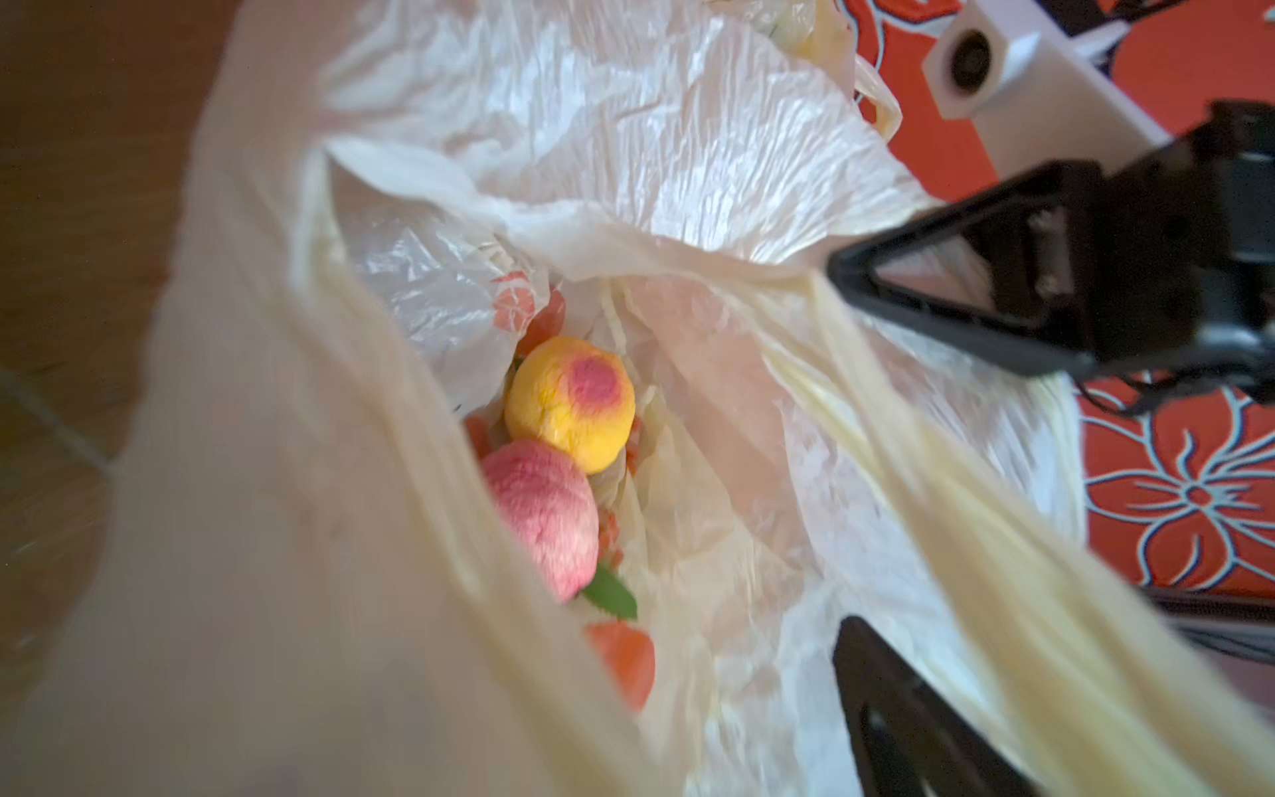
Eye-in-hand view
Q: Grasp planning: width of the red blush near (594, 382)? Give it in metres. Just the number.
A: 0.026
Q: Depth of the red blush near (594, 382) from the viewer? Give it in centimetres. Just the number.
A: 21.8
